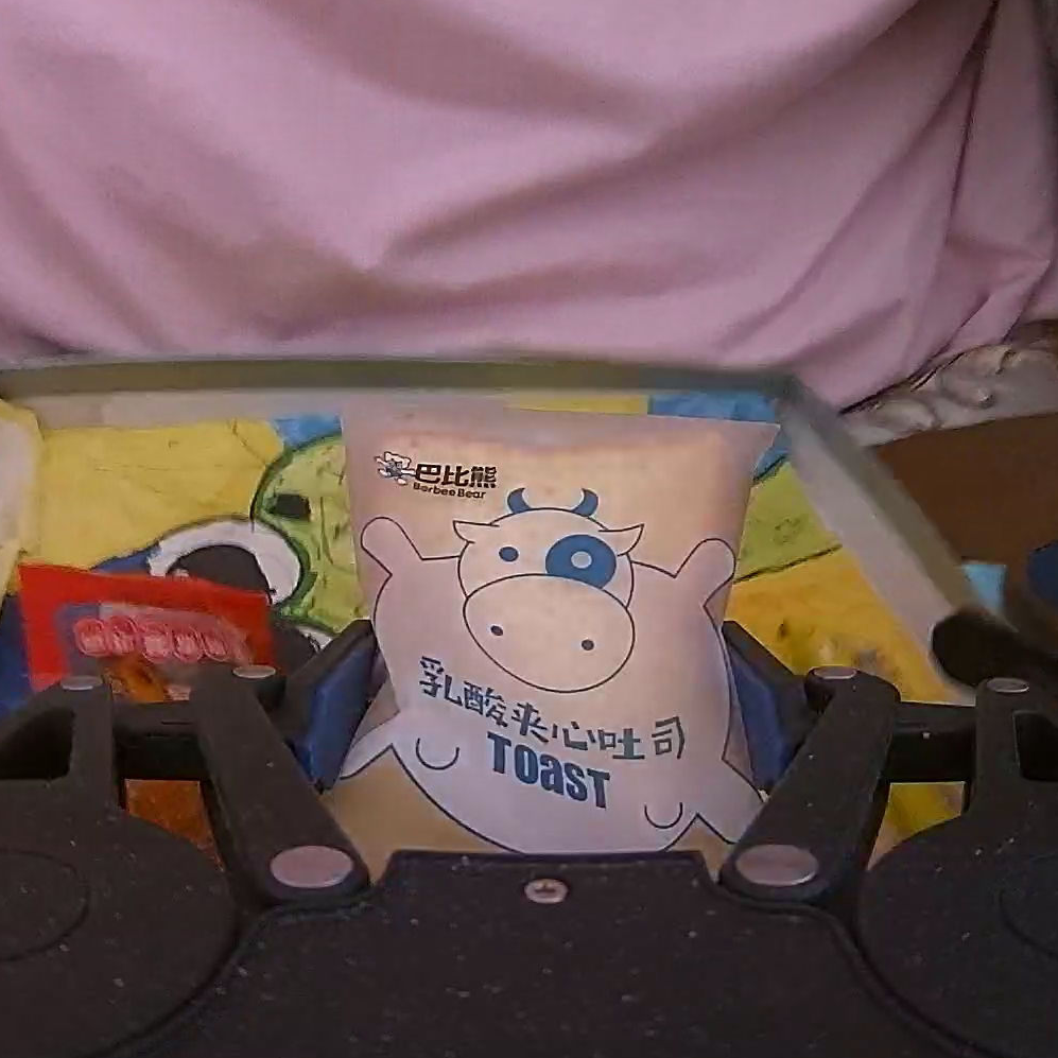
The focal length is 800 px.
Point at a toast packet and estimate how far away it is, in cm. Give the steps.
Location: (543, 619)
Opposite edges: (374, 630), (721, 640)
Apparent span = √((721 − 374)² + (640 − 630)²) = 347 px
Actual span ≈ 6.0 cm
Depth = focal length × actual span ÷ apparent span = 800 × 6.0 ÷ 347 = 13.8 cm
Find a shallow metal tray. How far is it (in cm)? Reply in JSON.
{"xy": [867, 481], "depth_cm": 31.5}
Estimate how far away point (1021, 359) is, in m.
0.368
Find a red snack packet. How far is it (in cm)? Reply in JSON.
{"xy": [145, 629], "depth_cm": 18.6}
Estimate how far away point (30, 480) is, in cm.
23.4
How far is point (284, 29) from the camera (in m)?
0.233
